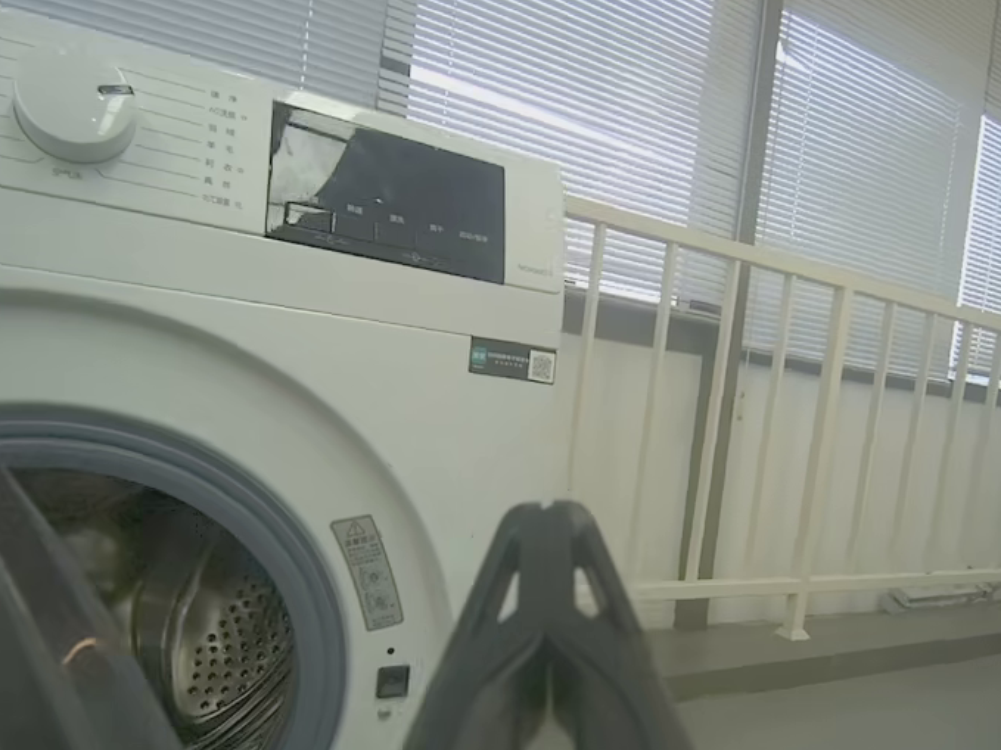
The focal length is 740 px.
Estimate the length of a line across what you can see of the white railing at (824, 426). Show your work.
Actual size ≈ 73.8 cm
Edge pixels: (782, 595), (863, 275)
Size in pixels = √((863 − 782)² + (595 − 275)²) = 330 px
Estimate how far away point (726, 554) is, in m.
1.632
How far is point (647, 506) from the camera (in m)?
1.550
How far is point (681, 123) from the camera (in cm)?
153.7
